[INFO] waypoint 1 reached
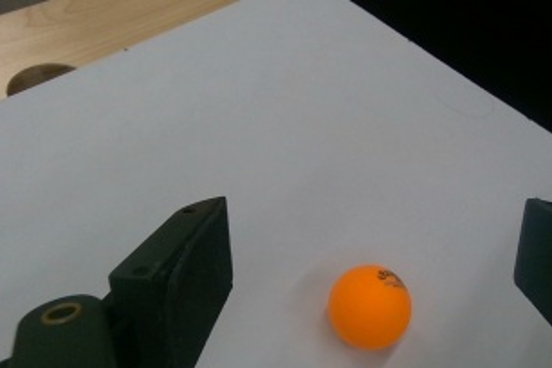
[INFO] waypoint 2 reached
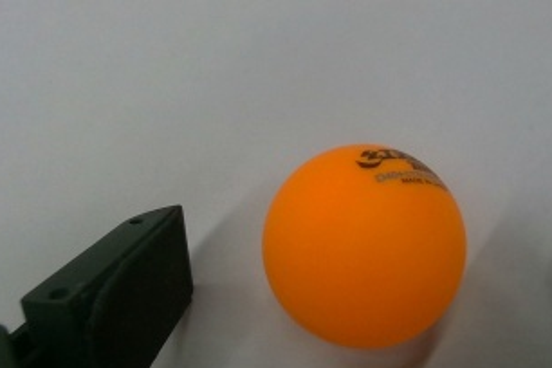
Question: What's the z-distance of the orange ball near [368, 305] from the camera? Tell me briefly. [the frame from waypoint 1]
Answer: The depth of the orange ball near [368, 305] is 7 in.

